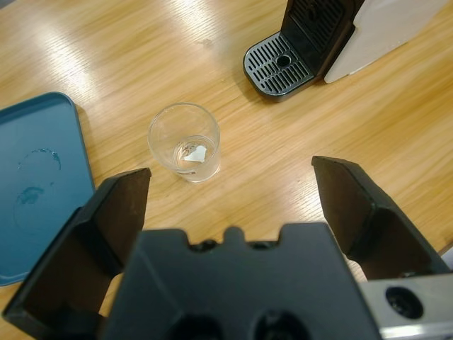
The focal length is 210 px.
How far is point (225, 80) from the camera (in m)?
0.309
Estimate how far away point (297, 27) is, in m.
0.257
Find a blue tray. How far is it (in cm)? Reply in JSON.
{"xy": [46, 180], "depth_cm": 28.1}
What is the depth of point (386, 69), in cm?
31.2
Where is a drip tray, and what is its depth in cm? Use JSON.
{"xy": [274, 67], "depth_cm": 28.4}
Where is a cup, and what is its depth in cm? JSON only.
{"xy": [185, 132], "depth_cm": 29.5}
